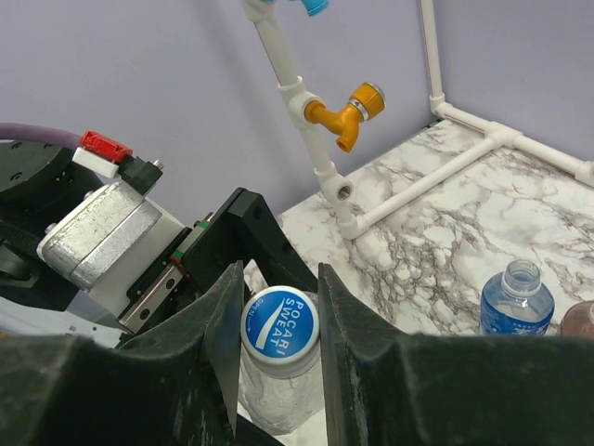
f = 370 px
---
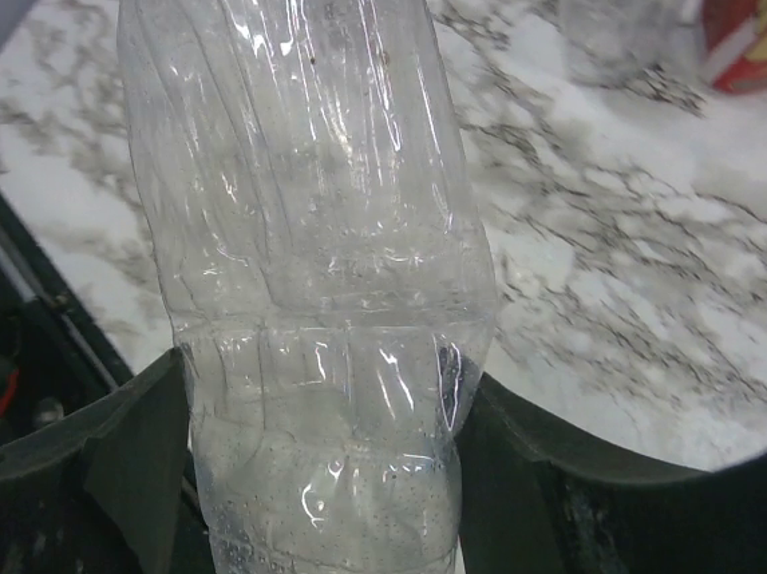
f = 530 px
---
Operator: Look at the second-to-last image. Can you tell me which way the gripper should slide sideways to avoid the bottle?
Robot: left
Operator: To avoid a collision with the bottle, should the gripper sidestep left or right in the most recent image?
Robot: left
